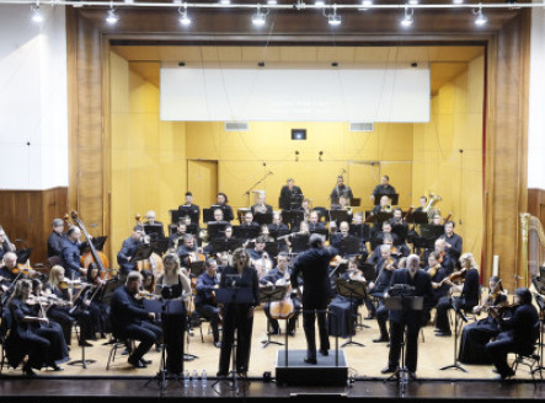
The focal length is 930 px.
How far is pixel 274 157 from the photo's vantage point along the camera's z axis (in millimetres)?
18463

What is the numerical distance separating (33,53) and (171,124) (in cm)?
388

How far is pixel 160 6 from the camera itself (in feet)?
51.2

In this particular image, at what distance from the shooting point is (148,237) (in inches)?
539

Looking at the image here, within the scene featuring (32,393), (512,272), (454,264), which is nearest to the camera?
(32,393)

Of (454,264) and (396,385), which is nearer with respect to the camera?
(396,385)

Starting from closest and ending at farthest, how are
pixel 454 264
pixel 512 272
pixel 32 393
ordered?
pixel 32 393 < pixel 454 264 < pixel 512 272

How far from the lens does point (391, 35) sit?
1582cm

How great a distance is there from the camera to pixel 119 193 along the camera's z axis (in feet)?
55.1

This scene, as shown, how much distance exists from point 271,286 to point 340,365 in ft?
4.05

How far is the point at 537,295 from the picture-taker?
1249 cm

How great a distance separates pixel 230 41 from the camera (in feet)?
53.8

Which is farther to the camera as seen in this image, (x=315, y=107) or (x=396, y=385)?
(x=315, y=107)

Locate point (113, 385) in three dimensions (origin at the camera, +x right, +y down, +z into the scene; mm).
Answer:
(-1623, 1883, 9590)

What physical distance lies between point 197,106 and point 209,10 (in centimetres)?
177

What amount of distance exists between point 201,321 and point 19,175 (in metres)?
4.69

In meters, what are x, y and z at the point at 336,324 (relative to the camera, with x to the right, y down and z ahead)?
(0.78, 1.50, 11.31)

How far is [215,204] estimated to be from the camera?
1760 cm

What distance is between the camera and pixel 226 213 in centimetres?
1577

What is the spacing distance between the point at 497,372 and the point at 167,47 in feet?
30.7

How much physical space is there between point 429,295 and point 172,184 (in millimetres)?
8489

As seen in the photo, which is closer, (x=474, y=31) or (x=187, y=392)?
(x=187, y=392)

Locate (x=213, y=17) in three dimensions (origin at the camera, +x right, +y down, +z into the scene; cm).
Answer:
(-101, -316, 1592)
